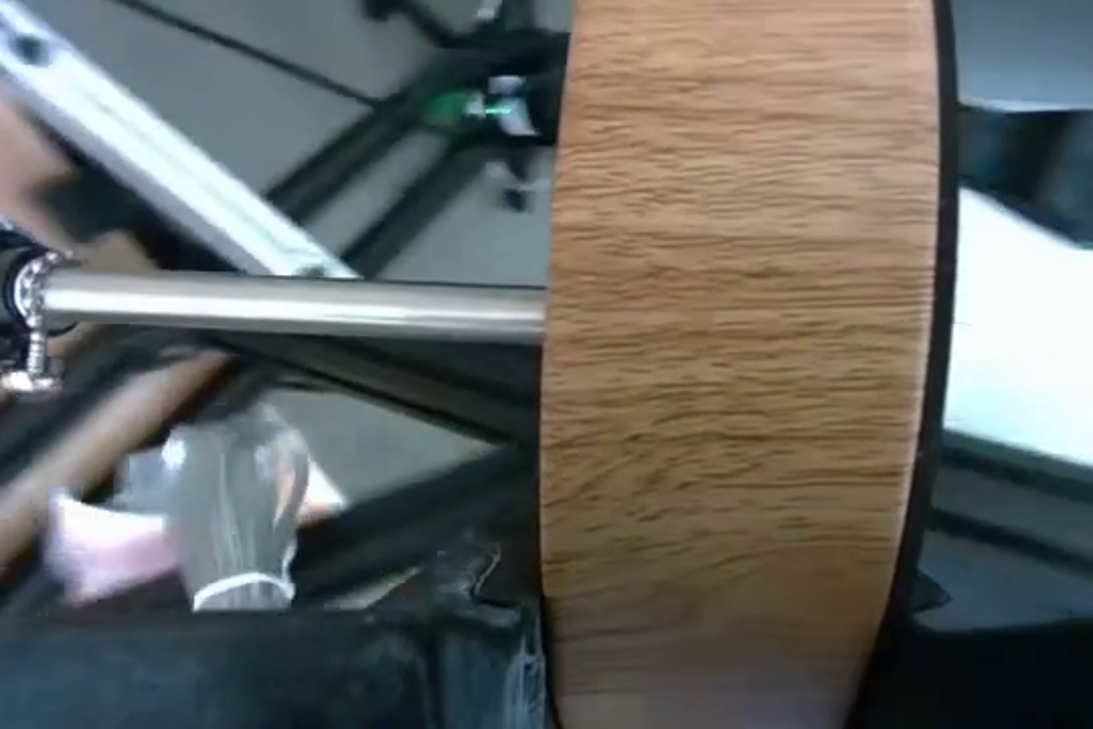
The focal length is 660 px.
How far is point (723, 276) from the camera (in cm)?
5.8
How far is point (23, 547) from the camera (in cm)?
25.8
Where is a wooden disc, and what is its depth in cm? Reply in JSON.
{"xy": [747, 225], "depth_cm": 5.8}
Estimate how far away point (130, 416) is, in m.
0.269
